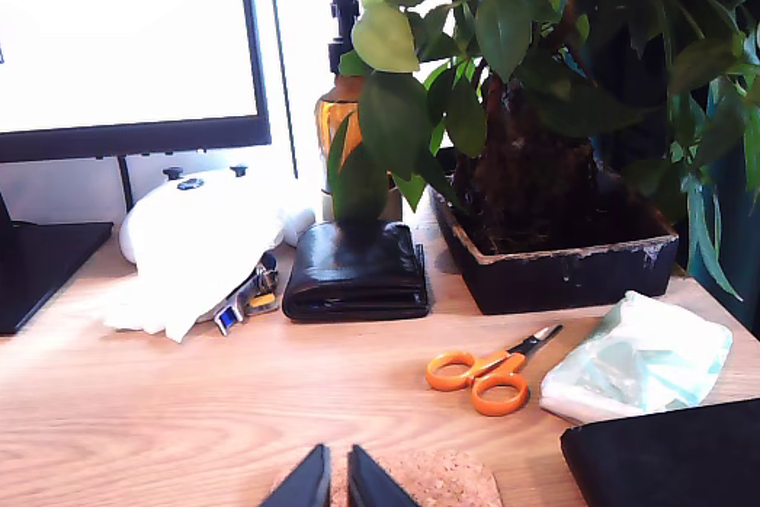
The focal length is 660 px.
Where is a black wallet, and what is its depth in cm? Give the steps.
Pixel: (359, 272)
Endpoints: (291, 274), (426, 268)
Span in the image = sqrt((426 - 291)**2 + (274 - 268)**2) = 135 px
Real span ~ 9.0 cm
Distance = focal length * real span / span in the image = 660 * 9.0 / 135 = 44.0 cm
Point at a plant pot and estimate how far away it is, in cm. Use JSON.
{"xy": [551, 257], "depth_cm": 39.0}
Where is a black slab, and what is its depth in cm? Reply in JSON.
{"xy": [682, 497], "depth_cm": 24.3}
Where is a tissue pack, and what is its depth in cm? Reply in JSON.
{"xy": [638, 356], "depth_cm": 32.4}
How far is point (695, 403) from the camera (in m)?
0.308
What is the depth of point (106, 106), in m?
0.405
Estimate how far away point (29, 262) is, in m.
0.537
